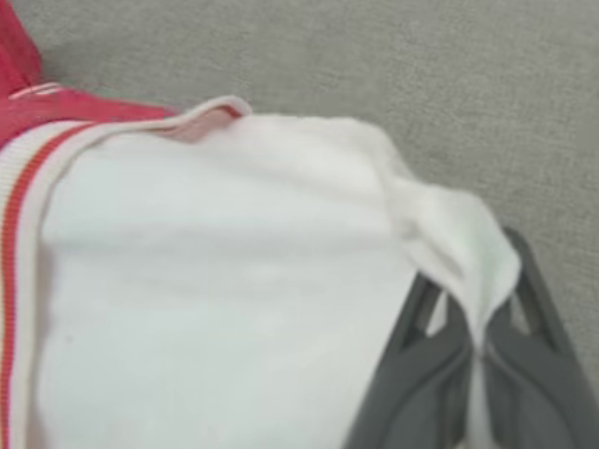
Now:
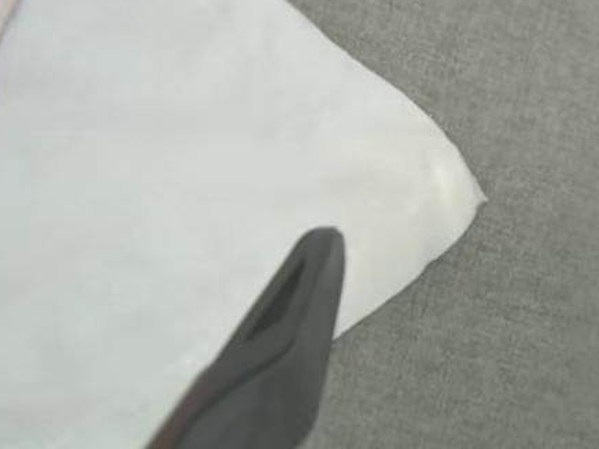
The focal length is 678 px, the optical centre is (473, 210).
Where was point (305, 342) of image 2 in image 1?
on the gripper
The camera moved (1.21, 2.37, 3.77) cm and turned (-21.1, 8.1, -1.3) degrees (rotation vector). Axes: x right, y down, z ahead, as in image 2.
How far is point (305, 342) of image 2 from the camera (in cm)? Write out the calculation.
In image 1: it moves with the camera, so can't triangulate
Estimated depth ~ 8.4 cm
